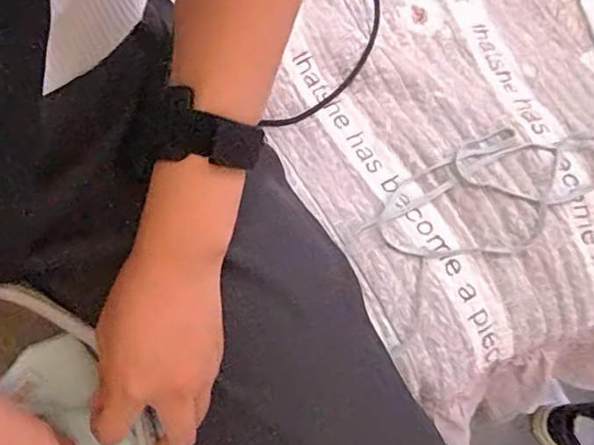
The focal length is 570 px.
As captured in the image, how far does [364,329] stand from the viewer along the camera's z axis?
1.281 ft

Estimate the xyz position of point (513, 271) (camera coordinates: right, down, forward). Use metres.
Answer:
(0.170, 0.040, 0.485)

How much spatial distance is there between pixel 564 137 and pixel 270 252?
282 mm

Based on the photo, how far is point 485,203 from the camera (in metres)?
0.49

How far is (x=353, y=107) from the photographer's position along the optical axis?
20.26 inches

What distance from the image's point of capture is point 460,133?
0.51 meters

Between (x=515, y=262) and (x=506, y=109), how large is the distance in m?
0.14

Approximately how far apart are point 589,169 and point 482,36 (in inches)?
6.22

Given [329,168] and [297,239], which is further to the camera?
[329,168]

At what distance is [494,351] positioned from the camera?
483 mm

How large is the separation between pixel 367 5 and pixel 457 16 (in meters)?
0.09

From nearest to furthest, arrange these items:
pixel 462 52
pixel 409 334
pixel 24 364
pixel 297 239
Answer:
pixel 24 364 < pixel 297 239 < pixel 409 334 < pixel 462 52

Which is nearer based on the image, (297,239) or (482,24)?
(297,239)

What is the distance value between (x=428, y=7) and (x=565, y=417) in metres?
0.63

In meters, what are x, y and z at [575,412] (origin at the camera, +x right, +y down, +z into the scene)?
(0.396, 0.276, 0.885)

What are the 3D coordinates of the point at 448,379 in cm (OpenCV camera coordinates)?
(11.6, 12.4, 46.6)

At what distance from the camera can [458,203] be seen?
487 millimetres

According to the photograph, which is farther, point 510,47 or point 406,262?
point 510,47

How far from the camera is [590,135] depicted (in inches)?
20.74

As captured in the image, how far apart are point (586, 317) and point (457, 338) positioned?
0.390 ft

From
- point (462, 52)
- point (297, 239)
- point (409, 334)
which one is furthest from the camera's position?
point (462, 52)

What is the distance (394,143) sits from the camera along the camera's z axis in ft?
1.66

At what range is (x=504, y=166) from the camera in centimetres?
49.9
